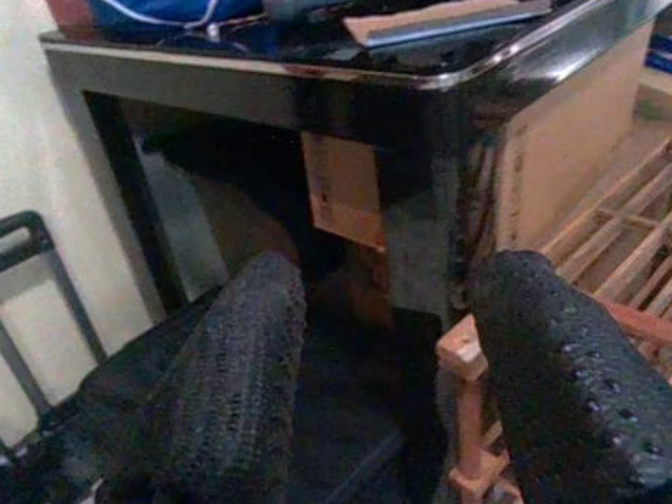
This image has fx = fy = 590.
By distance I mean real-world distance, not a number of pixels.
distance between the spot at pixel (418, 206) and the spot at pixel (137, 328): 731 millimetres
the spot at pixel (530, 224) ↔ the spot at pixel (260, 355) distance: 590 millimetres
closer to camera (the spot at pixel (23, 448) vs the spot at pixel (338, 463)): The spot at pixel (338, 463)
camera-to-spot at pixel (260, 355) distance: 72 millimetres
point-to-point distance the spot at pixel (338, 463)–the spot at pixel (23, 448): 535 millimetres
